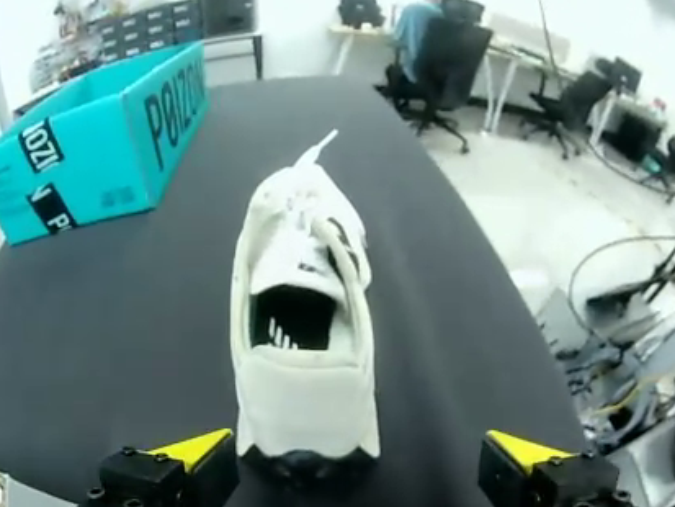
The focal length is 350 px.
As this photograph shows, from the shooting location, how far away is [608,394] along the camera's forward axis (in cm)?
75.9

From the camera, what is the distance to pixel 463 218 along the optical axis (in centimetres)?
39.2

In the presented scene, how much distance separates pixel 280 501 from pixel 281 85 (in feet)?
2.769

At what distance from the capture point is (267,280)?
0.634 ft

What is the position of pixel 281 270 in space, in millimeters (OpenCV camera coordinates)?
(-32, 9, 197)

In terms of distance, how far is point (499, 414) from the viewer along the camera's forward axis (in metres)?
0.215

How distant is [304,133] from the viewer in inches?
21.62

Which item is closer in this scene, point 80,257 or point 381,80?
point 80,257

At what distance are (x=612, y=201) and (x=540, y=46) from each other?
6.328 ft

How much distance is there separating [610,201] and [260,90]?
2.736m

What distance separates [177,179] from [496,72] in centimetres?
328.1

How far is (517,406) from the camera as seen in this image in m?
0.219

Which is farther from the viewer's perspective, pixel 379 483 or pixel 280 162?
pixel 280 162

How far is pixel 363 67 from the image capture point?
2859 mm

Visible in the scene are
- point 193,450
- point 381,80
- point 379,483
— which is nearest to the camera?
point 193,450

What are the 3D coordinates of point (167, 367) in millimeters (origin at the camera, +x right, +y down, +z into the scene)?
(-136, 84, 237)

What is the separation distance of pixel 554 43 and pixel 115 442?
4263 millimetres

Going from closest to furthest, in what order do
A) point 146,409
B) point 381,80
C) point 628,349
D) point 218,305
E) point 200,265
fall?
1. point 146,409
2. point 218,305
3. point 200,265
4. point 628,349
5. point 381,80

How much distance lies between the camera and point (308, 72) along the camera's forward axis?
287.1cm

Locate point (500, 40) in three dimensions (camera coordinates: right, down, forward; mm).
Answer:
(1546, -2231, 2710)

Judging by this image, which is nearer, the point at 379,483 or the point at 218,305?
the point at 379,483

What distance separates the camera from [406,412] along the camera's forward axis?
0.714ft

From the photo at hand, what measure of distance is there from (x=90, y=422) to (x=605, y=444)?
1.159 metres
